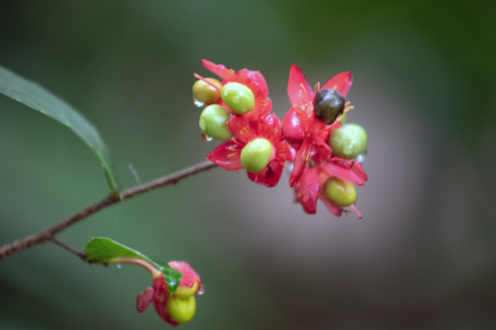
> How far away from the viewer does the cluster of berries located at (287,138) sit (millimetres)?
91 mm
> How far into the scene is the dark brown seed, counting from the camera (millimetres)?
87 mm
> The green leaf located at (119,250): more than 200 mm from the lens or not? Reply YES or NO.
NO
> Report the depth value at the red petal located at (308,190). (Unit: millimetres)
91 mm
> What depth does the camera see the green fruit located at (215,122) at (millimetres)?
91 mm
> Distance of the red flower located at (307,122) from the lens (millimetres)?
94 mm
